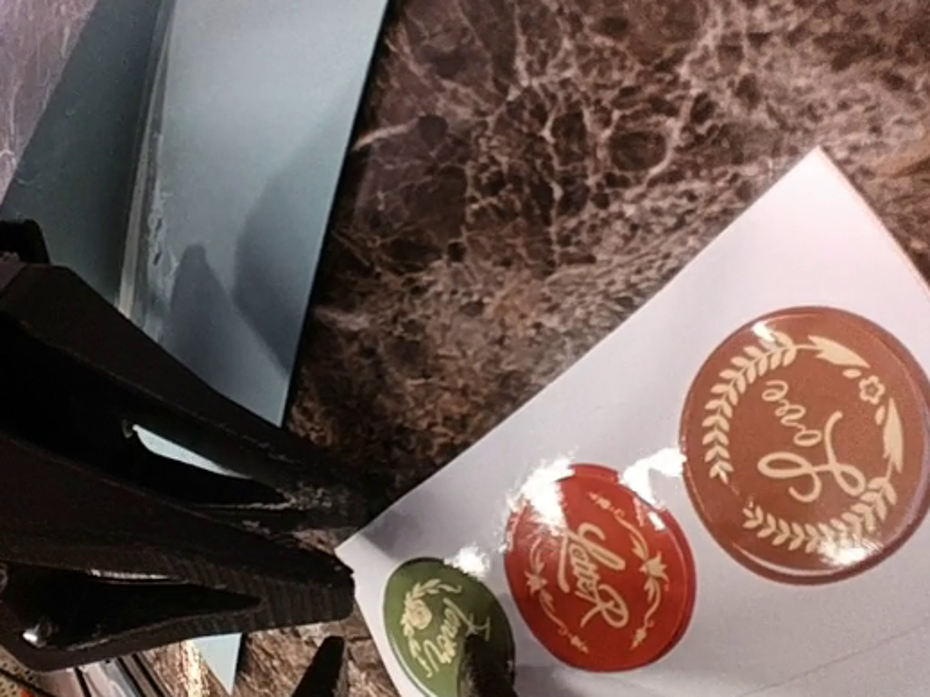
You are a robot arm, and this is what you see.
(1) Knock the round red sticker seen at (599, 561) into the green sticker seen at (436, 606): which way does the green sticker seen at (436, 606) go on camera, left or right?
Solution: left
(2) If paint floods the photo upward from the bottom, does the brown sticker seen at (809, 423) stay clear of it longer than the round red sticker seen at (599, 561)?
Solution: yes
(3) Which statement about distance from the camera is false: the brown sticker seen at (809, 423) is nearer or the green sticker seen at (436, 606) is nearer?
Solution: the green sticker is nearer
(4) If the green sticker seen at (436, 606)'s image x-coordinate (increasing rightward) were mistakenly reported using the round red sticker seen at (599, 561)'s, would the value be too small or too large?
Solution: too large
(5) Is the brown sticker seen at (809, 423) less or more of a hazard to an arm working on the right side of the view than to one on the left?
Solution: more
